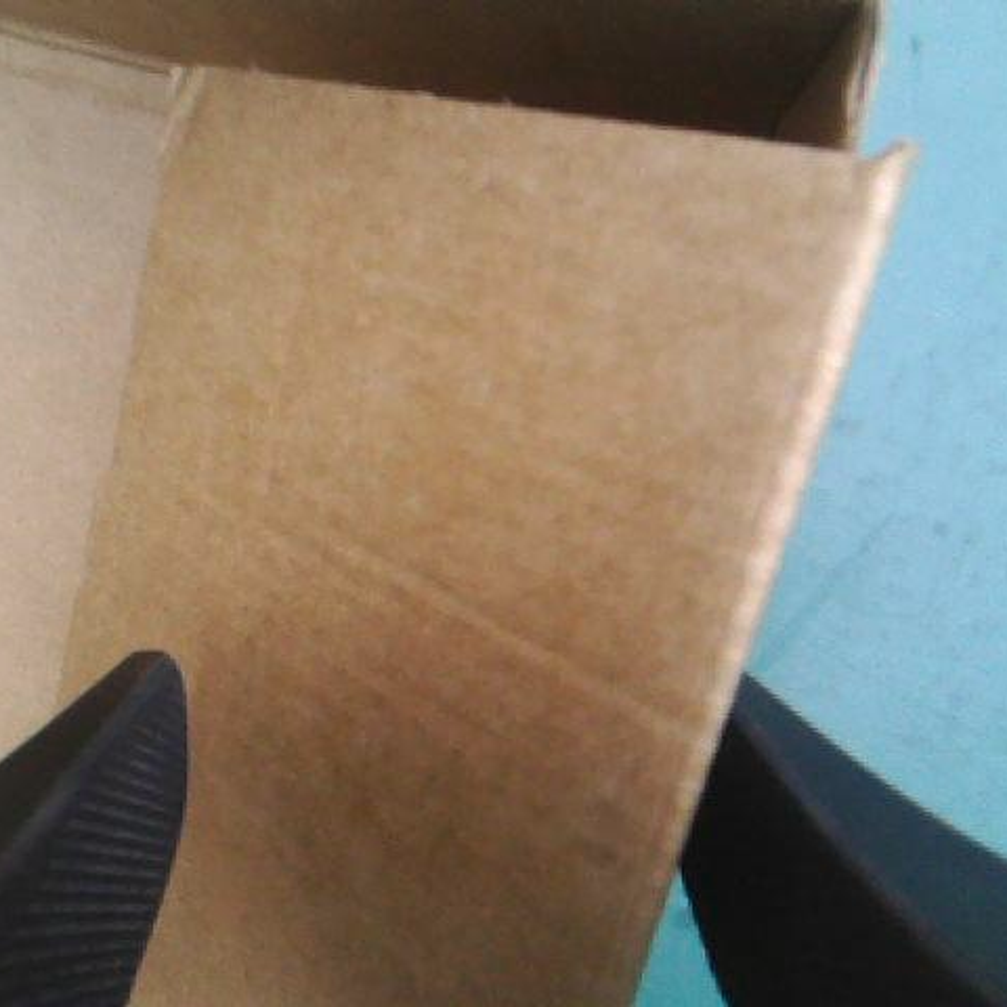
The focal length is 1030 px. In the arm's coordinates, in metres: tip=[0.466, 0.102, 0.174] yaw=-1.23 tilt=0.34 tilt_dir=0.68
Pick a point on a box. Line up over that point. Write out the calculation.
Box: pixel (437, 460)
Spot straight below the gripper: (424, 727)
Offset right in the image: about 0.001 m
Offset up in the image: about 0.032 m
Image right, in the arm's axes = (cos(yaw), sin(yaw)) = (cos(-1.23), sin(-1.23)) = (0.334, -0.942)
Image up, in the arm's axes = (-sin(yaw), cos(yaw)) = (0.942, 0.334)
Move = offset right * image right + offset up * image up = 0.001 * (0.334, -0.942) + 0.032 * (0.942, 0.334) = (0.030, 0.010) m
Goal = tip + move = (0.466, 0.102) + (0.030, 0.010) = (0.496, 0.112) m
Distance to move = sqrt(0.030^2 + 0.010^2) = 0.032 m
Lined up before the move (within 0.02 m)? 0.032 >= 0.02, so no
